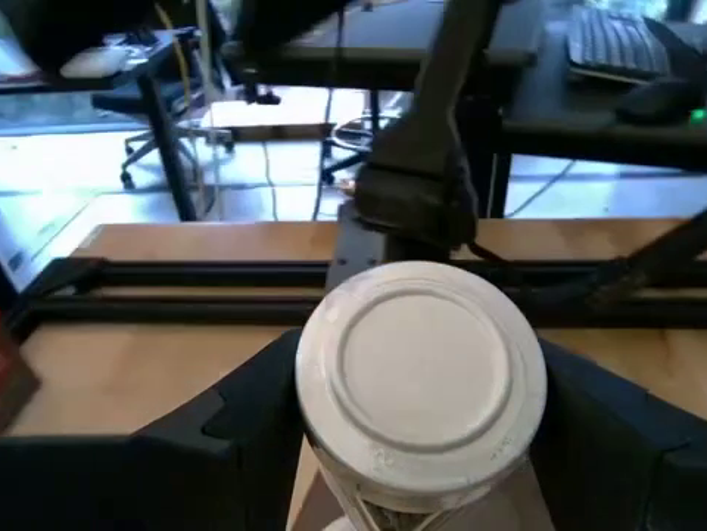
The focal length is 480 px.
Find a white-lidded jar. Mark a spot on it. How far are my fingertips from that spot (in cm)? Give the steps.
Where the fingertips would meet: at (397, 353), depth ≈ 11.0 cm
White-lidded jar: at (419, 378), depth ≈ 8.1 cm
Ahead = object depth - fingertip depth = 8.1 - 11.0 = -2.9 cm
Right of the fingertips ≈ 0.1 cm
Down from the fingertips ≈ -0.1 cm
Total distance = √(ahead² + right² + down²) = √((-2.9)² + 0.1² + (-0.1)²) = 2.9 cm
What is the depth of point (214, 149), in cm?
265.8
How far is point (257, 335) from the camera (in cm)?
42.7
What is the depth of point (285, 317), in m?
0.428
